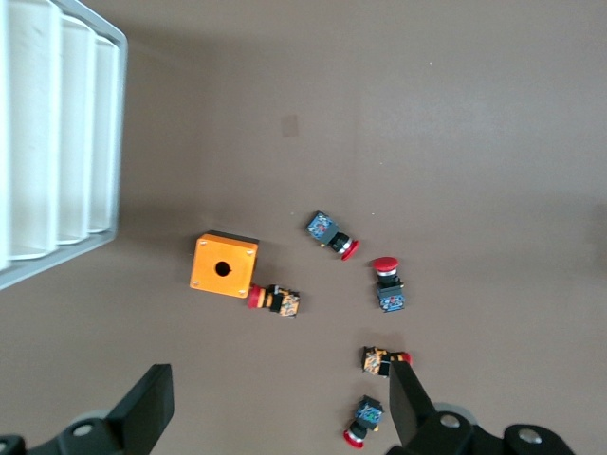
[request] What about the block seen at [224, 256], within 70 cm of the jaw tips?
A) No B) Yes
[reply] B) Yes
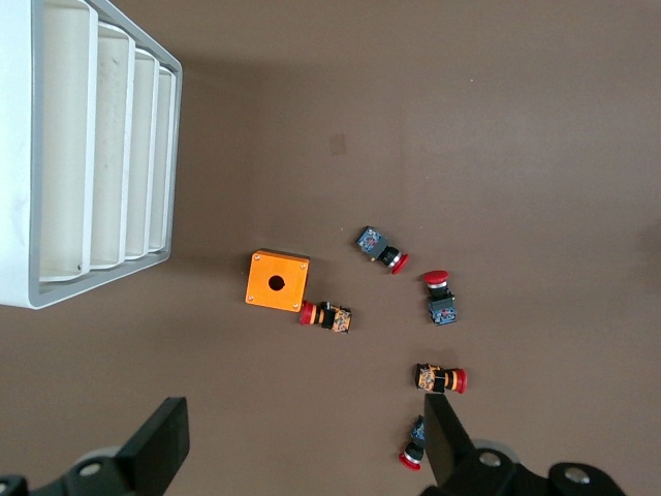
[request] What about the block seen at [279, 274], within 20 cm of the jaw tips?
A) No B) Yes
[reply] A) No
